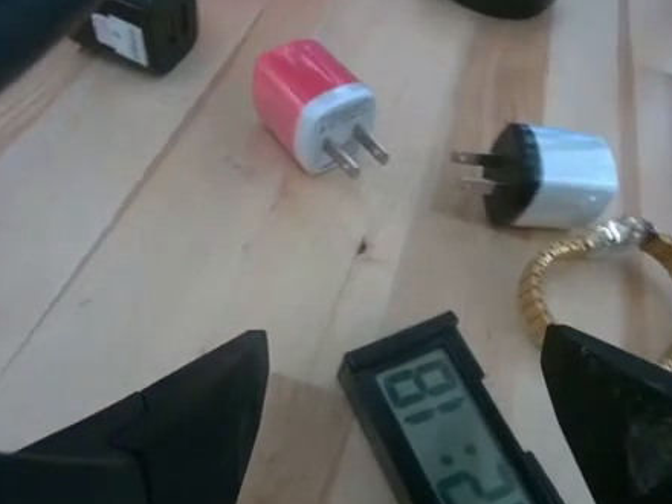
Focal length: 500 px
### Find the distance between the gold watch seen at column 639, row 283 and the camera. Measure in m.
0.174

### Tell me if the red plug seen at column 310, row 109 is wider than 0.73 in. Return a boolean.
true

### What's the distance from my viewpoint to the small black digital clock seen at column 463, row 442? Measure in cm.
12.3

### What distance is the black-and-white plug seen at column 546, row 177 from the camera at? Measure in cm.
15.7

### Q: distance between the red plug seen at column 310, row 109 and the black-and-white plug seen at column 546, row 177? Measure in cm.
7.7

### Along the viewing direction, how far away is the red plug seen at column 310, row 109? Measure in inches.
6.0

